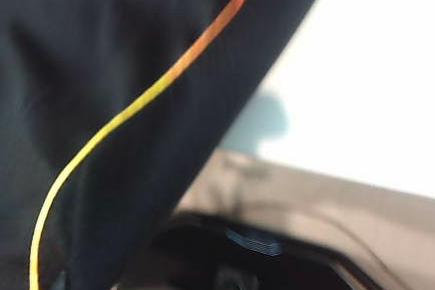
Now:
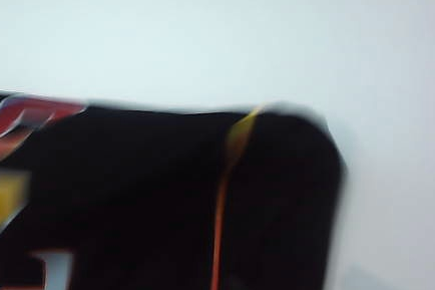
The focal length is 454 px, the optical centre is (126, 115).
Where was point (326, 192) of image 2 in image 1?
out of view
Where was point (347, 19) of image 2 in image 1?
out of view
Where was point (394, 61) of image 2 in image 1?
out of view
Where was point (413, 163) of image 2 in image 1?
out of view
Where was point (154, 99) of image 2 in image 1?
out of view
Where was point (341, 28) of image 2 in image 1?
out of view
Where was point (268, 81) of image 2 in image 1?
out of view
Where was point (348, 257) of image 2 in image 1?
out of view
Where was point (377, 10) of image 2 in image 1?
out of view
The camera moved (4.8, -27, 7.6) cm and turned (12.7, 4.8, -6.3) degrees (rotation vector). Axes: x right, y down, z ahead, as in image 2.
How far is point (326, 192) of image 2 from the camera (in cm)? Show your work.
Match in image 1: out of view, so can't triangulate
Depth ~ 21.4 cm
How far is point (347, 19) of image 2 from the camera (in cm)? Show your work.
Match in image 1: out of view, so can't triangulate
Depth ~ 24.9 cm
